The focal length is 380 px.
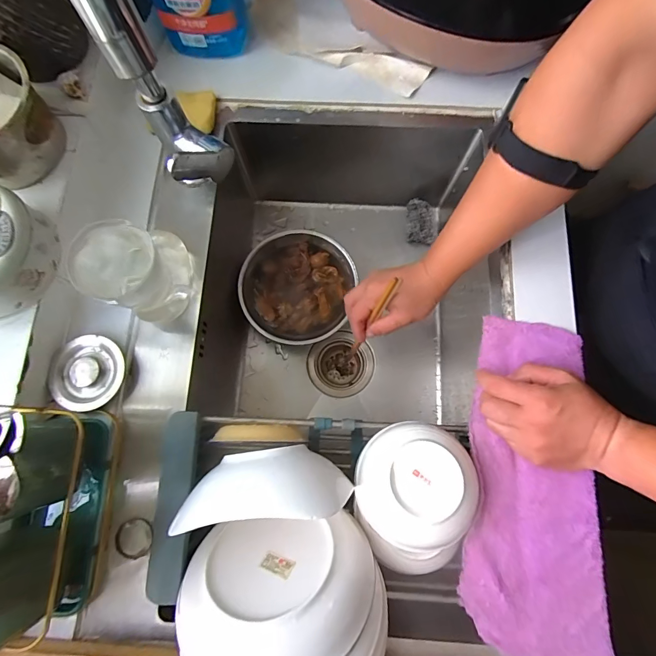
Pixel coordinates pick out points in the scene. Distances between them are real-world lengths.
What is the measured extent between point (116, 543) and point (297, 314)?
373mm

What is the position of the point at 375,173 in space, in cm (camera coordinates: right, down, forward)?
(7.8, -25.4, 62.9)

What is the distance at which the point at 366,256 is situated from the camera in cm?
69.6

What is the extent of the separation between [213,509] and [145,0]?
1.986 ft

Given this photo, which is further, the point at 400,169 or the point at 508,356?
the point at 400,169

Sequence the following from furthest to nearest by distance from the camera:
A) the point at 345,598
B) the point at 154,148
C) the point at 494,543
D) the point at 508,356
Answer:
the point at 154,148 → the point at 508,356 → the point at 494,543 → the point at 345,598

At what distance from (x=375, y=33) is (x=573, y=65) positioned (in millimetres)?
321

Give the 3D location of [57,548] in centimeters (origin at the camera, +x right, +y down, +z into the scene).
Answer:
(-24.8, 20.2, 35.1)

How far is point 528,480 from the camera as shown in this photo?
405 mm

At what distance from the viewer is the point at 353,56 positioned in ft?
1.73

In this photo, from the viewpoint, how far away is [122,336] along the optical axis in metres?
0.48

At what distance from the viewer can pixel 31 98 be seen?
1.306 feet

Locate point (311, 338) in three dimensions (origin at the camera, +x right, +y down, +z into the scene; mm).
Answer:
(-26, 16, 590)

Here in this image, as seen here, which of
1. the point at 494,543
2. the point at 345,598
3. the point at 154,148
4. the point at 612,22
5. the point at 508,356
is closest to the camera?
the point at 612,22

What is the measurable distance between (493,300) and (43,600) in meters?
0.54

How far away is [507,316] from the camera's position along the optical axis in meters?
0.45

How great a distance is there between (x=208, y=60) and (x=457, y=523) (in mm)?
662

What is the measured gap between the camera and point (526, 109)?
331mm

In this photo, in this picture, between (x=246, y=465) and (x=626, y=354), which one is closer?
(x=246, y=465)

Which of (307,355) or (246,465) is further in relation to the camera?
(307,355)

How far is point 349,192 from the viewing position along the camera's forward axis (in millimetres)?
666

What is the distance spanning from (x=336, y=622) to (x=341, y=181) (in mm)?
592

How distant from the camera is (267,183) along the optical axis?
64.6 centimetres
